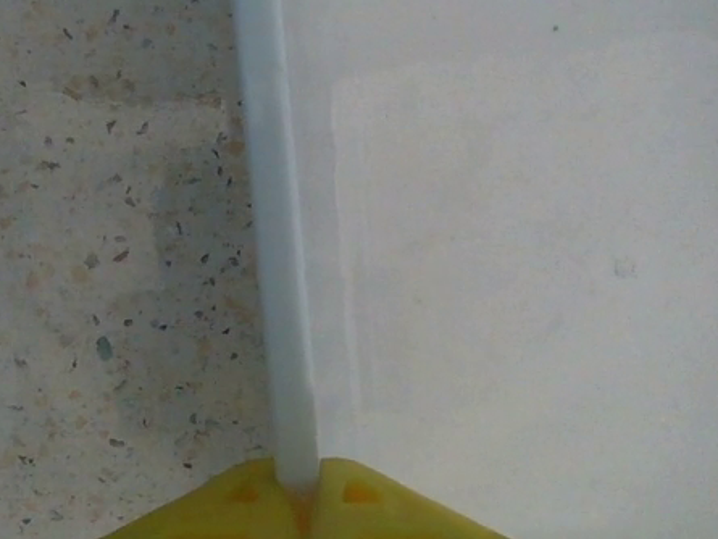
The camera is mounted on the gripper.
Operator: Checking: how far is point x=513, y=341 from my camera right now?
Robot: About 149 millimetres.
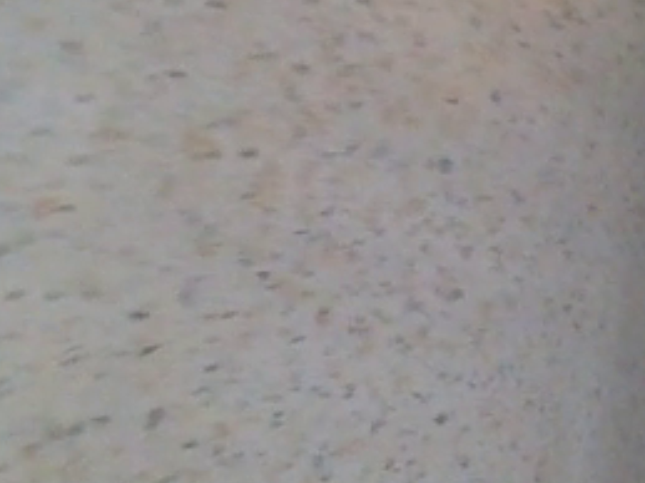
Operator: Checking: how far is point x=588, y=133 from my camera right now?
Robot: About 298 millimetres.
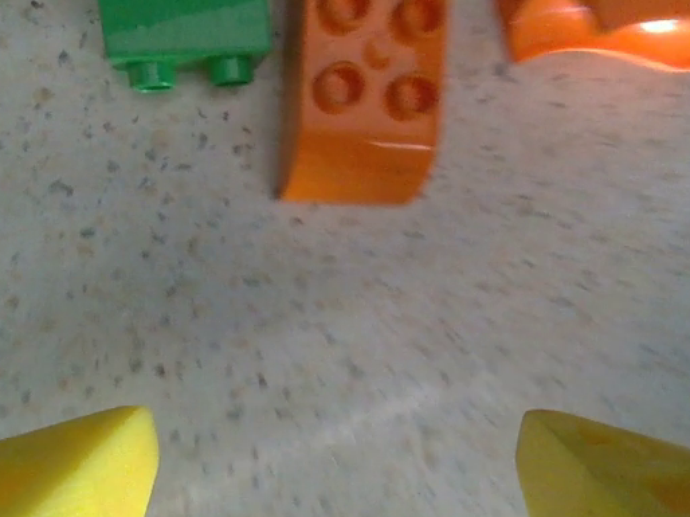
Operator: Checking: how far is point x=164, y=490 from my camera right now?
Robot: About 124 millimetres.
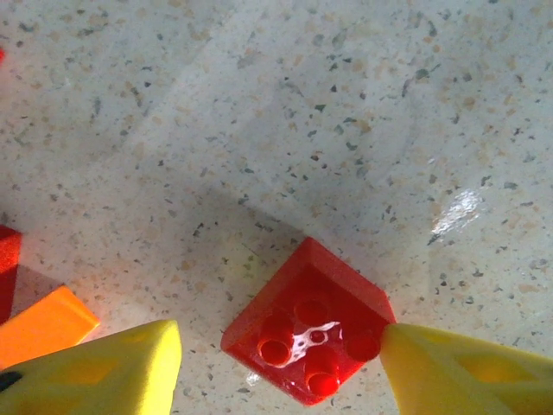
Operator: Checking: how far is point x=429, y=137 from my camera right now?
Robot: About 91 millimetres.
